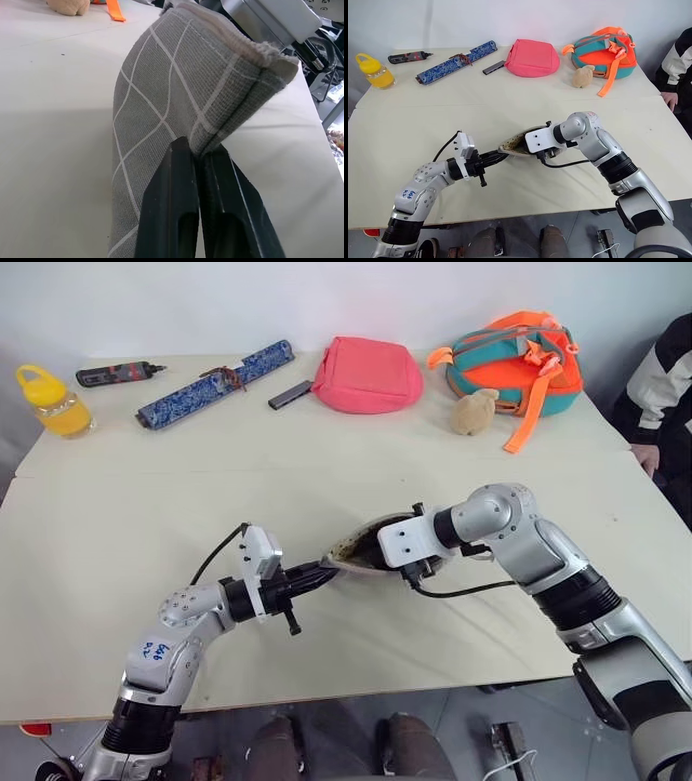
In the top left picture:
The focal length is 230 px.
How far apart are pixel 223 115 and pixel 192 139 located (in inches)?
0.53

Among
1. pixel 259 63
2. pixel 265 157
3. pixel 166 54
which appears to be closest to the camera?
pixel 259 63

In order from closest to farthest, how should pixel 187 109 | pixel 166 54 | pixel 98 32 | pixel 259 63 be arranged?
pixel 259 63 < pixel 187 109 < pixel 166 54 < pixel 98 32

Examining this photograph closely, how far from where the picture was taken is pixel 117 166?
0.130 meters

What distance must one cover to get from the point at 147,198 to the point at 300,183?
188 mm

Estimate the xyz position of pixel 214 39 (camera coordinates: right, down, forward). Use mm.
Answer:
(14, -31, 78)

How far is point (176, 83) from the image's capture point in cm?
10.4

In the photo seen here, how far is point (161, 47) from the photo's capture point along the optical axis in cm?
12.4

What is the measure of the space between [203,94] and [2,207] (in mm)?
121

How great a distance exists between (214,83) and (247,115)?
0.015 metres

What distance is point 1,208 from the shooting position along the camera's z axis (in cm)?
11.9

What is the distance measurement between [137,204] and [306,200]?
0.514 ft

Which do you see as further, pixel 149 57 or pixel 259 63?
pixel 149 57

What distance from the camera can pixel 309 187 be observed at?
199 millimetres

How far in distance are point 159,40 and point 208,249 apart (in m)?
0.106

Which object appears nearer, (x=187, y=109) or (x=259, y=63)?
(x=259, y=63)

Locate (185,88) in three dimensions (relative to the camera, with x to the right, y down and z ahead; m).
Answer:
(0.005, -0.016, 0.090)

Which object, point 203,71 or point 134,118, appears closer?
point 203,71

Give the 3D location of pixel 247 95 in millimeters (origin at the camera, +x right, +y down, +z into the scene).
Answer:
(21, -9, 64)

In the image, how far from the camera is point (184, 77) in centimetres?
9.5

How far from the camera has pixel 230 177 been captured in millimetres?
63

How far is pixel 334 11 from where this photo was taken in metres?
0.198

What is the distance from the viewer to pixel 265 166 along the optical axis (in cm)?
20.5
